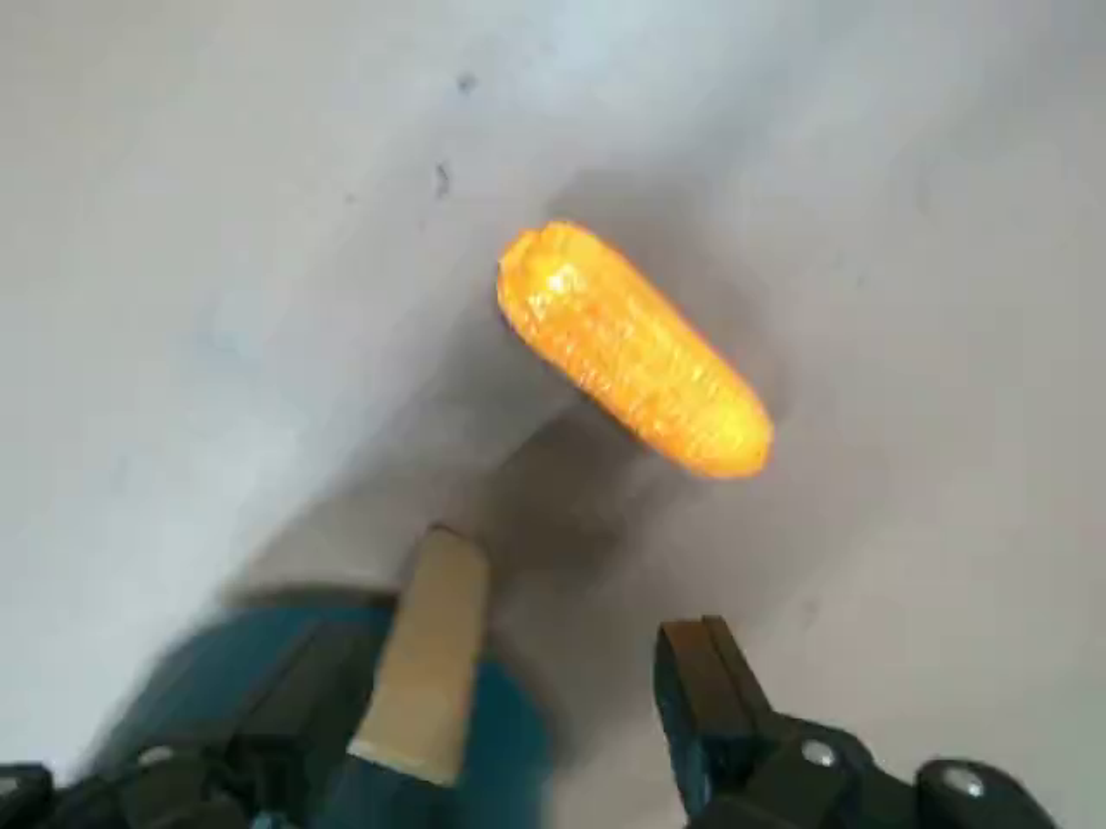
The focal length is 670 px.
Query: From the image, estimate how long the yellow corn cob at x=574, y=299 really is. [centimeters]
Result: That's around 12.9 cm.
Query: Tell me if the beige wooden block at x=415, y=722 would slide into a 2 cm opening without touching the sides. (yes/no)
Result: no
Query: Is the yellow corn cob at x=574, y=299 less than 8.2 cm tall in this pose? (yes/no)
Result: yes
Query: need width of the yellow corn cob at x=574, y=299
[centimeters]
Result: Maybe 4.3 cm.
